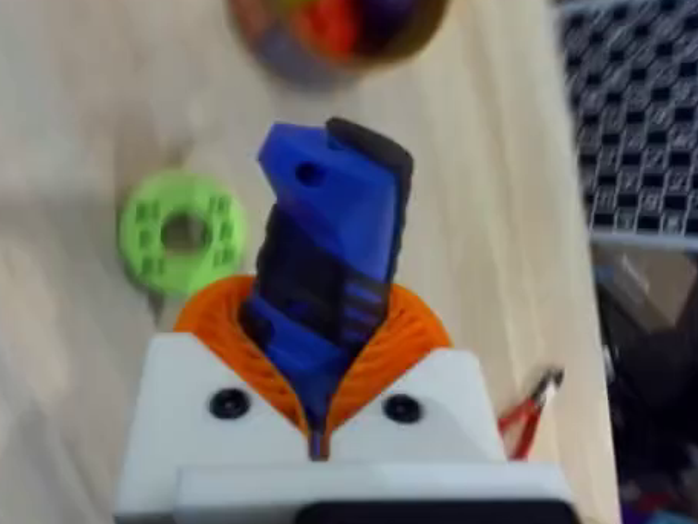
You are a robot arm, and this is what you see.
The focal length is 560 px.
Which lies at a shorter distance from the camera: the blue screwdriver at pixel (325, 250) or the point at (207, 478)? The point at (207, 478) is nearer.
